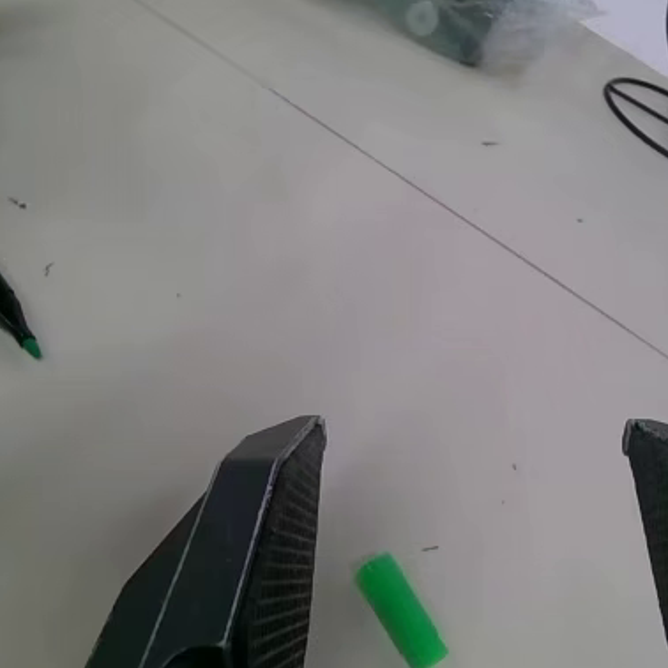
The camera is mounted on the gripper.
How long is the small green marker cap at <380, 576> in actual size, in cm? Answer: In real life, the small green marker cap at <380, 576> is about 3.1 centimeters long.
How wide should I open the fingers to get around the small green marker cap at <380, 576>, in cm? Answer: Width-wise, the small green marker cap at <380, 576> comes in at 1.2 centimeters.
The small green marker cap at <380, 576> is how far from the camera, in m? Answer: The depth of the small green marker cap at <380, 576> is 0.185 meters.
